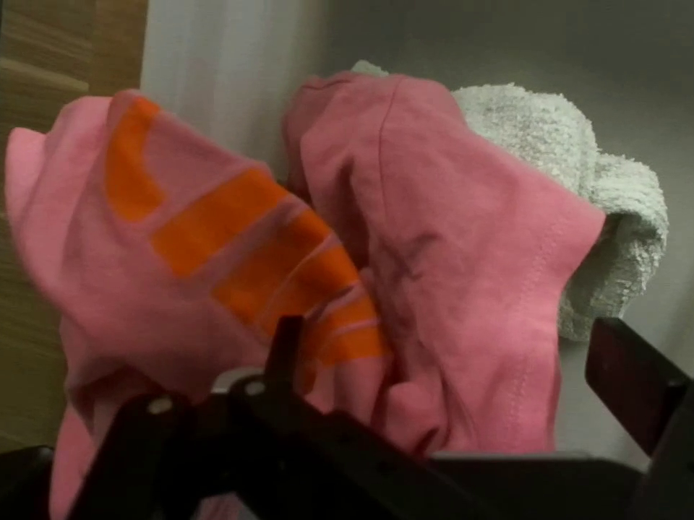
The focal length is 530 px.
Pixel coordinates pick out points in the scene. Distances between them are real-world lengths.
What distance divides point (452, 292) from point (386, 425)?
0.05 metres

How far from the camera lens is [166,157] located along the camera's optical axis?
16.2cm

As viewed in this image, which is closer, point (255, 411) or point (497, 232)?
point (255, 411)

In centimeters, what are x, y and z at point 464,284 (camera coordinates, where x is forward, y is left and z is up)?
(16.6, -3.7, -0.8)

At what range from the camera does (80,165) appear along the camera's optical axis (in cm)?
20.9

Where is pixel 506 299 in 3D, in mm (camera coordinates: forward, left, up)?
(166, -50, -12)

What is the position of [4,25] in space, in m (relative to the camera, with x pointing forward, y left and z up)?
(0.557, 0.357, 0.245)

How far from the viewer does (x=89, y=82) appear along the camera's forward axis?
1.776 ft

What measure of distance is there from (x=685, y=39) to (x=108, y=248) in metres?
0.23

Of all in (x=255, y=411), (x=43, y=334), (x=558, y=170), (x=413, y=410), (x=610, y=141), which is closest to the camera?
(x=255, y=411)

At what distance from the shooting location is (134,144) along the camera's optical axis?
0.535 feet

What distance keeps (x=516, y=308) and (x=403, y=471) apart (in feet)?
0.32

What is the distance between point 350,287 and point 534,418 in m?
0.07

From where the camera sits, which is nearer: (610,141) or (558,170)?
(558,170)

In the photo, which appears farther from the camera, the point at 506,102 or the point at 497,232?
the point at 506,102

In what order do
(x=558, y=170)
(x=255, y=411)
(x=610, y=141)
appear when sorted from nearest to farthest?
(x=255, y=411) → (x=558, y=170) → (x=610, y=141)

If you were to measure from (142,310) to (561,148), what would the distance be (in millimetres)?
157

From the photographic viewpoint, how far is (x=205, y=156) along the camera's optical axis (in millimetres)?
162

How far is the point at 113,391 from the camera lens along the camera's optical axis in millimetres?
188

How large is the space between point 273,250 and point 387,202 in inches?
1.57

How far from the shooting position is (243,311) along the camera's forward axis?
0.565 ft

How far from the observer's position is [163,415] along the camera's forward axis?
103 mm

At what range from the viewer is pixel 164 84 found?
0.16m
